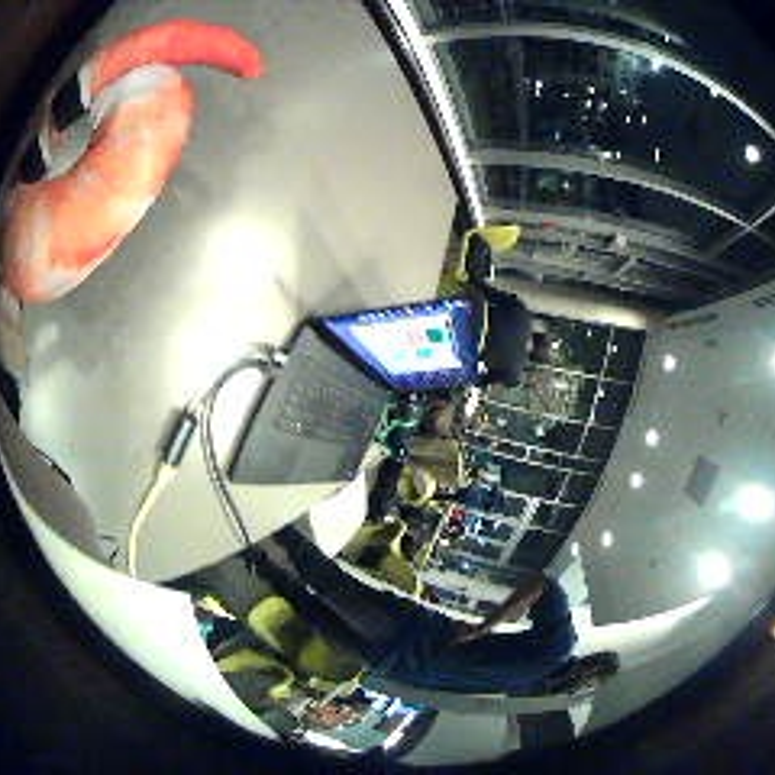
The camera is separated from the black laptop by 36 cm.
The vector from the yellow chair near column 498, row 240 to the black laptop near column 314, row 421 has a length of 197 cm.
